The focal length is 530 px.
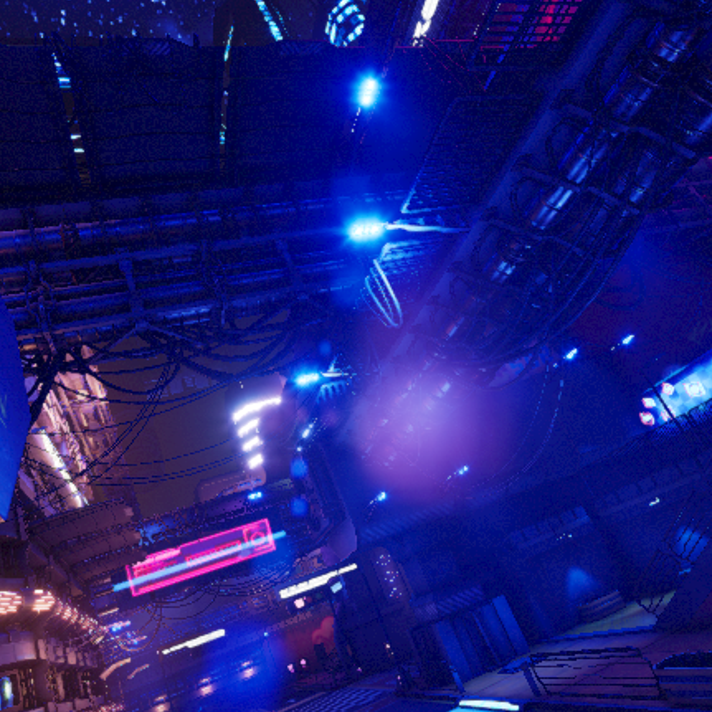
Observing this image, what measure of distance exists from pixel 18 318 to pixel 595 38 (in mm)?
14899

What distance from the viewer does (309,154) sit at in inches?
765

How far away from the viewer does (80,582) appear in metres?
31.1

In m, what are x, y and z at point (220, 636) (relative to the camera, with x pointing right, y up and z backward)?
(-10.35, -21.45, -37.42)

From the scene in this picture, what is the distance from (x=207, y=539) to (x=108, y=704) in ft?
52.5

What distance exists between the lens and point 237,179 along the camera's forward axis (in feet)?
60.4

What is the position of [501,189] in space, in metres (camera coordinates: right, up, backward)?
(3.43, 3.92, -13.63)

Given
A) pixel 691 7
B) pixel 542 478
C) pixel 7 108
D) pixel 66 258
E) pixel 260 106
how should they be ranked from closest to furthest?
1. pixel 691 7
2. pixel 7 108
3. pixel 66 258
4. pixel 260 106
5. pixel 542 478

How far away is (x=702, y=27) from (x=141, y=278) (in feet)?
48.5

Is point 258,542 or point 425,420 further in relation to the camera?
point 258,542

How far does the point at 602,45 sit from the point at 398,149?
1045cm

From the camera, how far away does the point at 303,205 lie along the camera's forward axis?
63.8 feet

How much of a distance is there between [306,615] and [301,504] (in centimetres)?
3976

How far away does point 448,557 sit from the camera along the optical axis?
87.5 feet

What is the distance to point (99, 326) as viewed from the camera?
14646 millimetres

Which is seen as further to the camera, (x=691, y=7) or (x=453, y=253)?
(x=453, y=253)

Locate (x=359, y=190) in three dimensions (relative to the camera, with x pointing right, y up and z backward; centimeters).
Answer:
(3, 623, -2135)

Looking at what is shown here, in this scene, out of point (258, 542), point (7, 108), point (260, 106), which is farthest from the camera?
point (258, 542)

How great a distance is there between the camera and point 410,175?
21592mm

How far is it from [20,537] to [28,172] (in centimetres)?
1381

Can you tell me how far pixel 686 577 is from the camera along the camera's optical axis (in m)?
18.1

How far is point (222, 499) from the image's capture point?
39202mm

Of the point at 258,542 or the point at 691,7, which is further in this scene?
the point at 258,542
